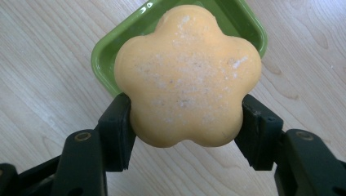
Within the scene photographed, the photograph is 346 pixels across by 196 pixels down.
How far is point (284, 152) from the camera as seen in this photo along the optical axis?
66mm

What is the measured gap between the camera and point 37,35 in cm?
16.2

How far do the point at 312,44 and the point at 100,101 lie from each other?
22.3 cm

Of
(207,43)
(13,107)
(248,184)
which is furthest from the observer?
(248,184)

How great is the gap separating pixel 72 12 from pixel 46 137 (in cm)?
12.1

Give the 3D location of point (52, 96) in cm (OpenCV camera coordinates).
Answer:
(-11.5, -0.1, 16.7)

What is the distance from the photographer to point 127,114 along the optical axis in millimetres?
75

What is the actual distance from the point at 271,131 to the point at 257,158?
0.042ft

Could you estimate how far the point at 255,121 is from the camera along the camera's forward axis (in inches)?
2.84

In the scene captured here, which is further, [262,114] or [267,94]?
[267,94]

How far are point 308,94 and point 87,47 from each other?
229mm

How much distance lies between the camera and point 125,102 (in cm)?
8.0

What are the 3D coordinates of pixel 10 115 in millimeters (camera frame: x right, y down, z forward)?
(-153, 17, 166)

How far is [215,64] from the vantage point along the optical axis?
6.9cm

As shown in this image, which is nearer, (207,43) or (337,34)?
(207,43)

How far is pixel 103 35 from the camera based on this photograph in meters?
0.165

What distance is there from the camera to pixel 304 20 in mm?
182
